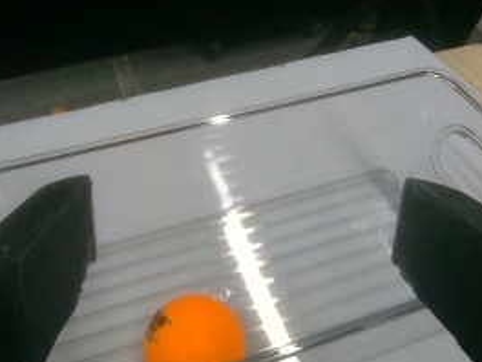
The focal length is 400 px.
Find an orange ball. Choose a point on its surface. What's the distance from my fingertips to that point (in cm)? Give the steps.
Where the fingertips would meet: pixel (238, 193), depth: about 11.2 cm
Orange ball: pixel (194, 339), depth: about 14.3 cm
Forward = object depth - fingertip depth = 14.3 - 11.2 = 3.1 cm
Right of the fingertips: about -1.4 cm
Down from the fingertips: about 5.5 cm
Distance = sqrt(forward^2 + right^2 + down^2) = sqrt(3.1^2 + (-1.4)^2 + 5.5^2) = 6.5 cm
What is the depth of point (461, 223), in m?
0.075
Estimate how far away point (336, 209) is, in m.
0.225
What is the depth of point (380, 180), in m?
0.238
